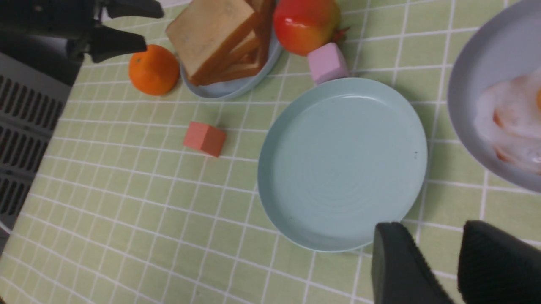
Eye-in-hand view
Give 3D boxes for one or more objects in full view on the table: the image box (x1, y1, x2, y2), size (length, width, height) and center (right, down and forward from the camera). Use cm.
1. pink cube: [308, 43, 350, 85], [3.7, 3.5, 3.7], [6.9, -9.4, 43.6] cm
2. orange cube: [183, 121, 227, 157], [3.6, 3.5, 3.6], [-8.6, -1.5, 51.2] cm

